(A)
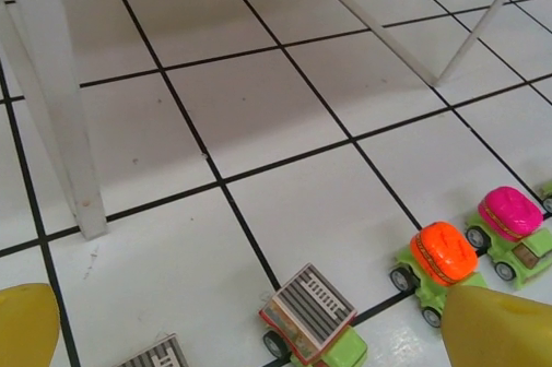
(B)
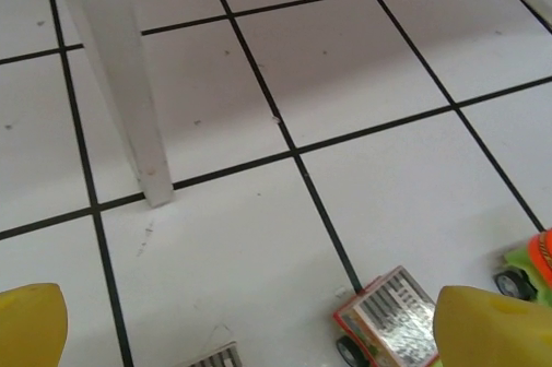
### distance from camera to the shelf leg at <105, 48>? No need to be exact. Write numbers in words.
four inches

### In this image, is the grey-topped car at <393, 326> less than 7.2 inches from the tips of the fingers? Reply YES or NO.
YES

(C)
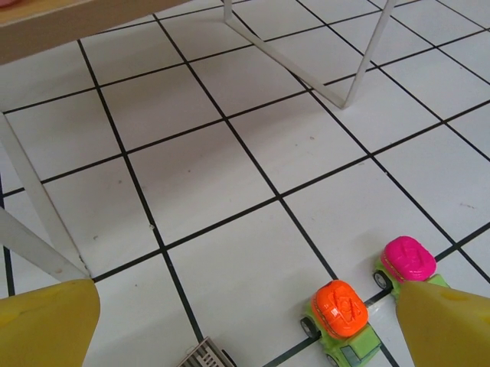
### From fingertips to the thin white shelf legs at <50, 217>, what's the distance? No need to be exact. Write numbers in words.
eight inches

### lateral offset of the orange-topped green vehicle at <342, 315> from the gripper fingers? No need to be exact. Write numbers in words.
two inches to the right

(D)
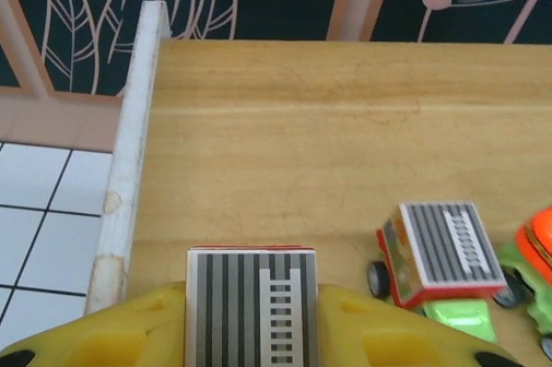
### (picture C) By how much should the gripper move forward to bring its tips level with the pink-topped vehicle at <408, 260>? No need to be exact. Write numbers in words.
three inches

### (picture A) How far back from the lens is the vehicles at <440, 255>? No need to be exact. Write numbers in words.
eight inches

